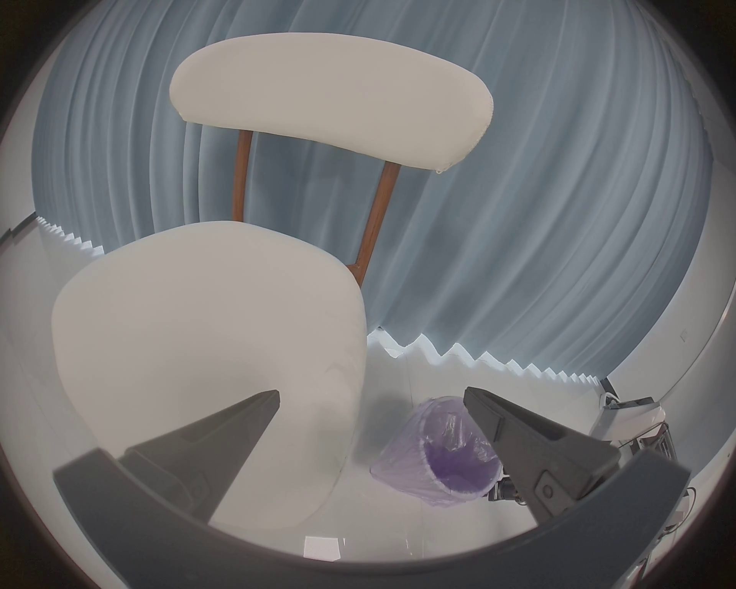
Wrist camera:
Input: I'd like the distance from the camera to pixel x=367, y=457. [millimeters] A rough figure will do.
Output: 473 mm
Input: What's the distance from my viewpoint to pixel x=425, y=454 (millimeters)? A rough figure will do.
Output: 339 mm
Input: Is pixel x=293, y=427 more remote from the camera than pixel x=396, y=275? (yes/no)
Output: No
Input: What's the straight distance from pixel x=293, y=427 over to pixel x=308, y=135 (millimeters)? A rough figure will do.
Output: 393 mm
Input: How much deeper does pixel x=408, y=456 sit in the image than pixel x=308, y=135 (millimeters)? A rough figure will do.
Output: 100 mm
